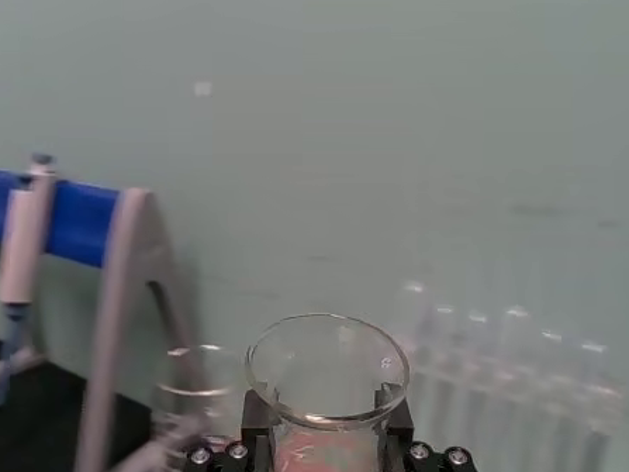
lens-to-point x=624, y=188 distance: 14.1 inches
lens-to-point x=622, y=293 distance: 14.6 inches
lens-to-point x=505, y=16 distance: 14.8 inches
